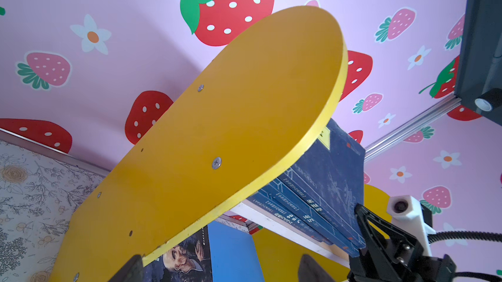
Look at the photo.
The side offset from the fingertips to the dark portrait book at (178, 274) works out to 7.2 centimeters left.
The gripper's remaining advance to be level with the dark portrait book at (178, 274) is 15.4 centimeters.
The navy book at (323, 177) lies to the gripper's right.
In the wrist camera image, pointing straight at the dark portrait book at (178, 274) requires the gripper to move down.
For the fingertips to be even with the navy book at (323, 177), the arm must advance 11.8 centimeters.
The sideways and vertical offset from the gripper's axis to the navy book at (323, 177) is 11.3 centimeters right and 3.2 centimeters down.
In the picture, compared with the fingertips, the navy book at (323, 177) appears higher.
